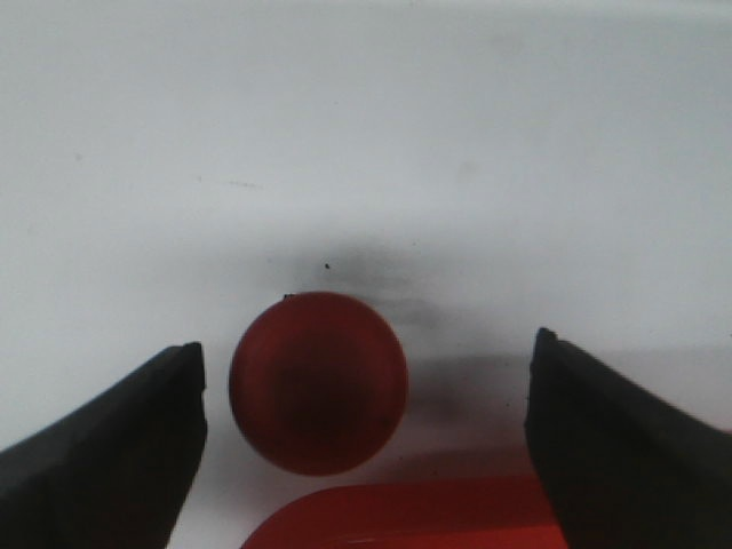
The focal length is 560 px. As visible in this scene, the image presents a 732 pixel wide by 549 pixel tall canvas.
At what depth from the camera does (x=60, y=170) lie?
19.2 centimetres

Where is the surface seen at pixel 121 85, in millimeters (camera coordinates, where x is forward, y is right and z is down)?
(199, -86, -58)

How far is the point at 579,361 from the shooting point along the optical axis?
0.325 feet

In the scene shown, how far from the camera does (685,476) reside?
0.226 ft

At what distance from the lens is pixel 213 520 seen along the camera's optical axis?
18.4 cm

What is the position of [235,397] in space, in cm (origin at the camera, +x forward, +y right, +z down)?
(12.3, -2.9, 3.2)

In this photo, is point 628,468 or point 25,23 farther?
point 25,23

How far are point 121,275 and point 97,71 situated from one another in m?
0.072

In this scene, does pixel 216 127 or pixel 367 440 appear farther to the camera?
pixel 216 127

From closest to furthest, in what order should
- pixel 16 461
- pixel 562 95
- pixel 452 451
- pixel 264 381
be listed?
1. pixel 16 461
2. pixel 264 381
3. pixel 452 451
4. pixel 562 95

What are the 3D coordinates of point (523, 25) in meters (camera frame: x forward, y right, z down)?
(0.219, 0.061, -0.087)

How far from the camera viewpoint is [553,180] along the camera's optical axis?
21.3 cm

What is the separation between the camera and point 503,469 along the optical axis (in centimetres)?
19.2

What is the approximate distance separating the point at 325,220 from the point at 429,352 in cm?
6.0

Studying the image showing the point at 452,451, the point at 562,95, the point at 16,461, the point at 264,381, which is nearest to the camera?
the point at 16,461

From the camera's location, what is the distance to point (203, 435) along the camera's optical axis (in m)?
0.112

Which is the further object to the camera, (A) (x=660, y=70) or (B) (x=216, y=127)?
(A) (x=660, y=70)

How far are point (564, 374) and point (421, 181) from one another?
11.8 centimetres

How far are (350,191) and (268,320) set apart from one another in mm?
87

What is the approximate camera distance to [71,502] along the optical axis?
0.224ft

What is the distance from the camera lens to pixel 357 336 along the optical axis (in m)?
0.124

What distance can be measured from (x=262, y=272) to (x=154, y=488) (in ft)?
0.361

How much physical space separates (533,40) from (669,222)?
3.43 inches
